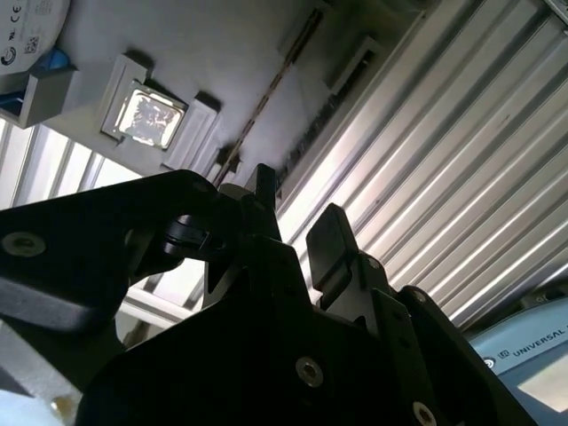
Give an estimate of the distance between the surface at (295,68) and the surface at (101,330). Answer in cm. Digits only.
19.0
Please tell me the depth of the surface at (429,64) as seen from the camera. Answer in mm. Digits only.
222
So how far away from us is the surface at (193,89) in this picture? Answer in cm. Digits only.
22.1
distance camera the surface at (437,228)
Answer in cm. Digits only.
28.4
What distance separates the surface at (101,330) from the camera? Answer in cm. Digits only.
6.8
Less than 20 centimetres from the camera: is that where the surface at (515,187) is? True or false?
false
